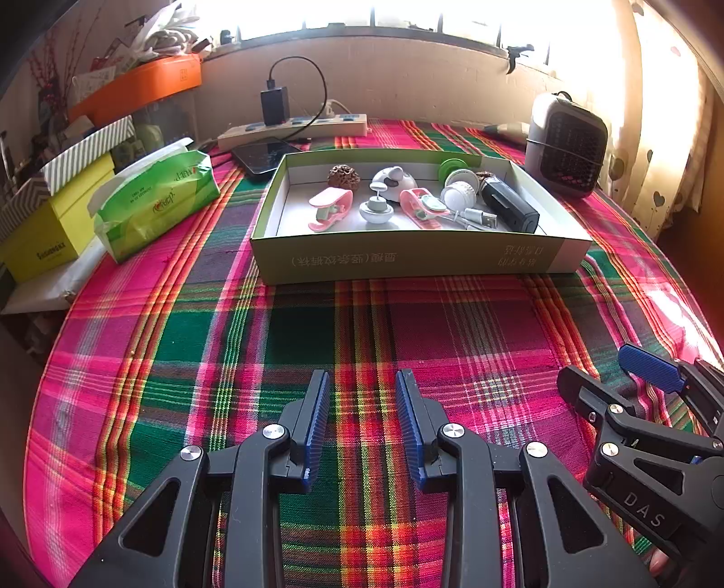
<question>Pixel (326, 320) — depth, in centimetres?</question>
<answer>That's 15.2 cm.</answer>
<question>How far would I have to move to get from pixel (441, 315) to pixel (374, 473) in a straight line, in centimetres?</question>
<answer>Straight line: 9.3 cm.</answer>
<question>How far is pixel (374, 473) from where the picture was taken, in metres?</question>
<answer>Its depth is about 0.101 m.</answer>
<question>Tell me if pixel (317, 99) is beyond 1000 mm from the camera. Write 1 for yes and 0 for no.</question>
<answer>0</answer>
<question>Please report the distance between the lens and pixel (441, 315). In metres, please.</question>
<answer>0.154 m from the camera.</answer>
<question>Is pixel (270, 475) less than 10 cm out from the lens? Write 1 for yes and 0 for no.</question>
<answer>1</answer>
